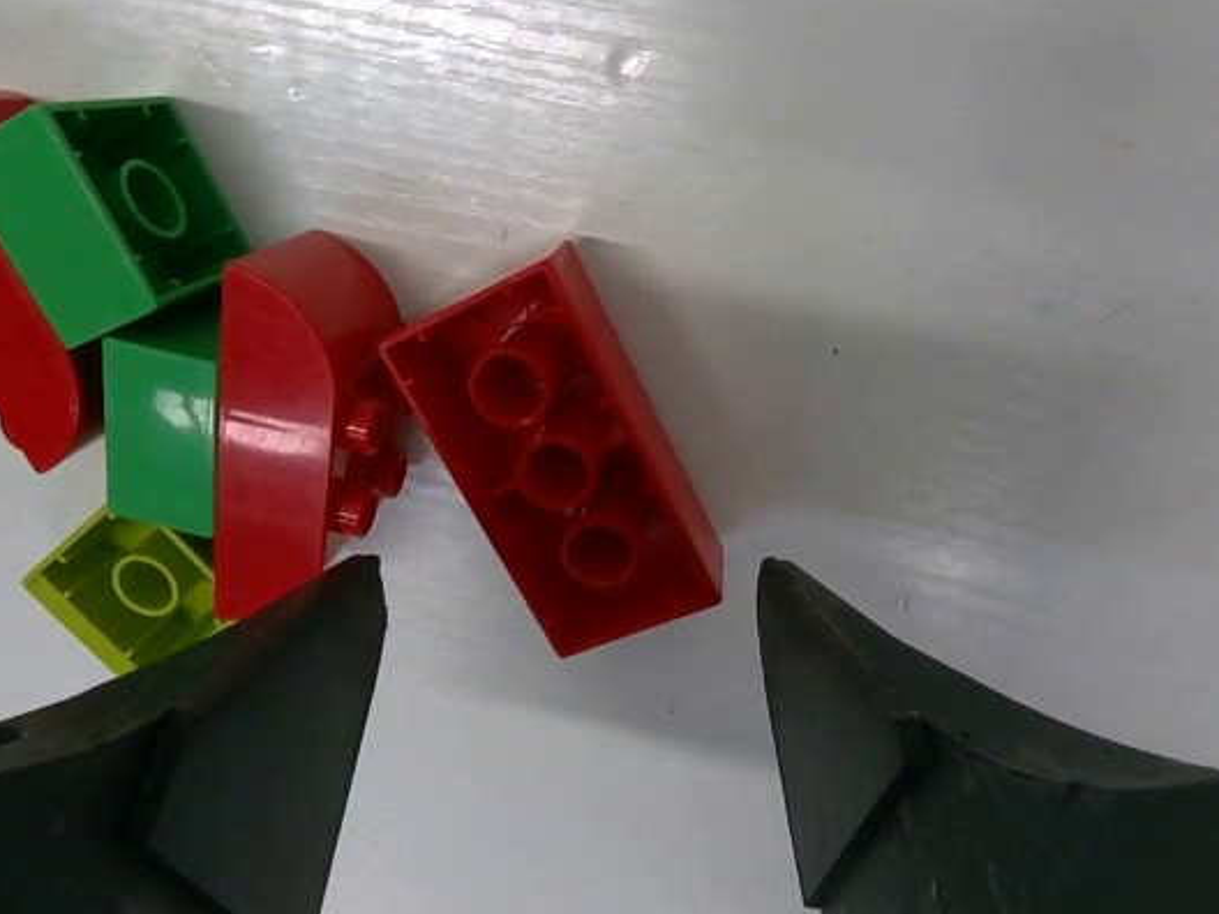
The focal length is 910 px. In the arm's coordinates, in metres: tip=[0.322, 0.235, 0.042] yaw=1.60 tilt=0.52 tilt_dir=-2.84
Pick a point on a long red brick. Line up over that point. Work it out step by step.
Long red brick: pixel (552, 448)
Going straight down, the gripper lands at: (570, 570)
Error right in the picture ≈ -0.002 m
Error up in the picture ≈ 0.020 m
Picture right, in the arm's axes = (cos(yaw), sin(yaw)) = (cos(1.60), sin(1.60)) = (-0.029, 1.000)
Picture up, in the arm's axes = (-sin(yaw), cos(yaw)) = (-1.000, -0.029)
Move = error right × picture right + error up × picture up = -0.002 × (-0.029, 1.000) + 0.020 × (-1.000, -0.029) = (-0.020, -0.003) m
New position = tip + move = (0.322, 0.235) + (-0.020, -0.003) = (0.302, 0.232) m
Distance to move = √((-0.020)² + (-0.003)²) = 0.02022 m
Lined up already (within 0.02 m)? 0.02022 ≥ 0.02, so no
